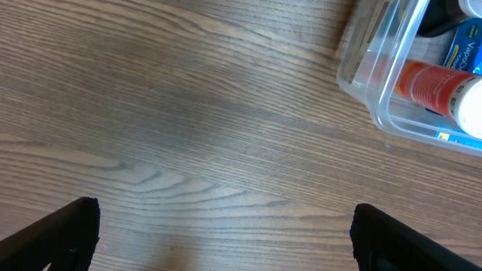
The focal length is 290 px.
### Tell me how to nudge the arm so it's aiming right at the container near (380, 43). Answer in a sentence.
To point right at the container near (380, 43), I need to shift 10.8 cm to the right and 2.8 cm up.

### Forward gap along the gripper's pointing direction between gripper tips and the container near (380, 43)? Answer in a sentence.
The along-axis distance from the fingertips to the container near (380, 43) works out to 12.7 cm.

